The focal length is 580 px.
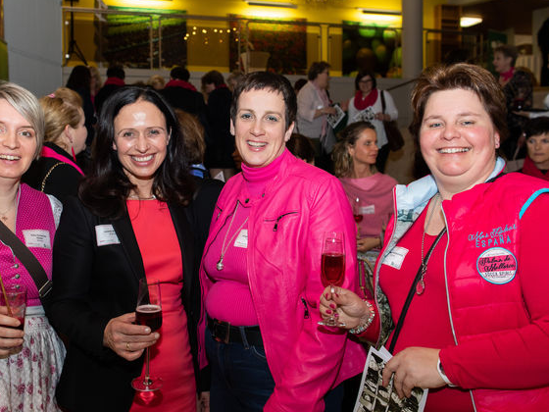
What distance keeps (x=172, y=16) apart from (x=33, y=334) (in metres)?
11.0

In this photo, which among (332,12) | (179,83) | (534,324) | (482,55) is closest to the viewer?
(534,324)

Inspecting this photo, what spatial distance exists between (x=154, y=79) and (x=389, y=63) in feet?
24.5

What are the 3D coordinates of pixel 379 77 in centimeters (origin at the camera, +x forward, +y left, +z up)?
(1370, -242, 296)

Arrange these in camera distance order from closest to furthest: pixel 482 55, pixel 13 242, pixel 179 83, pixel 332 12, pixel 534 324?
pixel 534 324 < pixel 13 242 < pixel 179 83 < pixel 482 55 < pixel 332 12

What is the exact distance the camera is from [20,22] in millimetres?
5676

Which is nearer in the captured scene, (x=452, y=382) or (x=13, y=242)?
(x=452, y=382)

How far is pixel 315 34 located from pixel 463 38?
3.82 meters

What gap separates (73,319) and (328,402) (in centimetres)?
92

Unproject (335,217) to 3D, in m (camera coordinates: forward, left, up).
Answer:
(1.93, -0.20, -0.04)

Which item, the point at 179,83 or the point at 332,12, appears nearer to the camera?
the point at 179,83

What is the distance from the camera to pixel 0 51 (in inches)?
170

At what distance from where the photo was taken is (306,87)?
317 inches

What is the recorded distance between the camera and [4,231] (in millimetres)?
1933

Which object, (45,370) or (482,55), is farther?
(482,55)

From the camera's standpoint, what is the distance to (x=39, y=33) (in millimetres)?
6146

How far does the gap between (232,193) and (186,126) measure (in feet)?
7.05

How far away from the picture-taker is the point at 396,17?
63.5 feet

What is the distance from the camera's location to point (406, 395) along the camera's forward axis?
1573mm

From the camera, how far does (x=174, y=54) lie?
1195 cm

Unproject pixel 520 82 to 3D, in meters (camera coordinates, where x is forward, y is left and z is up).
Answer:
(6.34, -2.58, 1.30)

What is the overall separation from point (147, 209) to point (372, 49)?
12.0 meters

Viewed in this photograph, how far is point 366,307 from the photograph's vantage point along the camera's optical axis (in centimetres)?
187
